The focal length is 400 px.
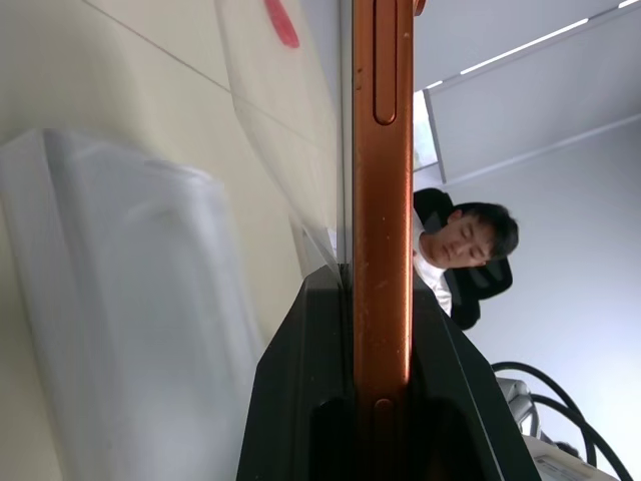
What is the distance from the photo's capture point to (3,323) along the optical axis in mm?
112

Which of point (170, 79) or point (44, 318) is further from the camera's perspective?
point (170, 79)

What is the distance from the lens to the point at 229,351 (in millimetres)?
207

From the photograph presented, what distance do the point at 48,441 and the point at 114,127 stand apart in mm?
132

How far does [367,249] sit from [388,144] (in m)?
0.02

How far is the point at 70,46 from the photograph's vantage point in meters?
0.17

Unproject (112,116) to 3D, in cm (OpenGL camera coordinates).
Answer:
(-9.8, 5.8, -18.4)

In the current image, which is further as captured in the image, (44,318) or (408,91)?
(44,318)

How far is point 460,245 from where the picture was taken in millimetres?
1083

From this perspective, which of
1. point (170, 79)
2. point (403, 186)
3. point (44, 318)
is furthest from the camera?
point (170, 79)

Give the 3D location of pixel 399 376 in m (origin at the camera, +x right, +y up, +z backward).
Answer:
(0.012, -0.021, -0.060)

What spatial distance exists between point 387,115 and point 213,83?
0.900ft

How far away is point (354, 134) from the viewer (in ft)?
0.20

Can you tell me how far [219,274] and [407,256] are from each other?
0.577 feet

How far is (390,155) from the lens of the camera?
61 mm

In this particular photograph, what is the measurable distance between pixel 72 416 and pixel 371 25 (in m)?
0.14

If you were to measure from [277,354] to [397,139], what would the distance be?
0.04 m

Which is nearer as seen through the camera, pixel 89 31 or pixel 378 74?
pixel 378 74

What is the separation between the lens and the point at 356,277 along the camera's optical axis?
0.06m

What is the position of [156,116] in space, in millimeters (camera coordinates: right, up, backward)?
(-90, 68, -216)

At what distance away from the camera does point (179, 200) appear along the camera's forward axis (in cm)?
21.0

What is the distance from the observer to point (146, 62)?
22.4 cm

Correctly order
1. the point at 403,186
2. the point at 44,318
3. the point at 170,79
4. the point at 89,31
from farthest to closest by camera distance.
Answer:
the point at 170,79 → the point at 89,31 → the point at 44,318 → the point at 403,186
